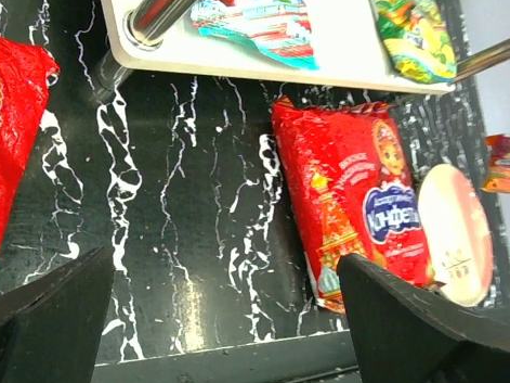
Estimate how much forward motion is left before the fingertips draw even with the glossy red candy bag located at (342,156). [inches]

about 9.1 in

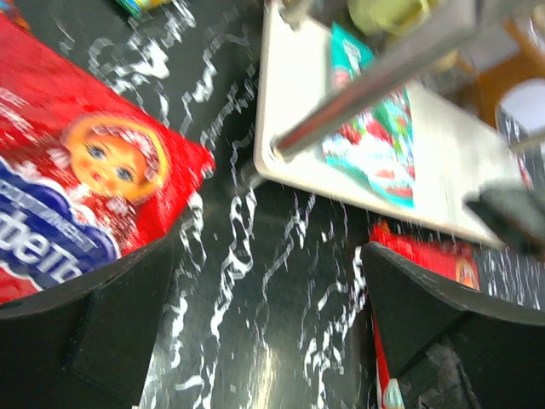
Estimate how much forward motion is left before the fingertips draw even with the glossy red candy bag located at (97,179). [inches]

about 2.8 in

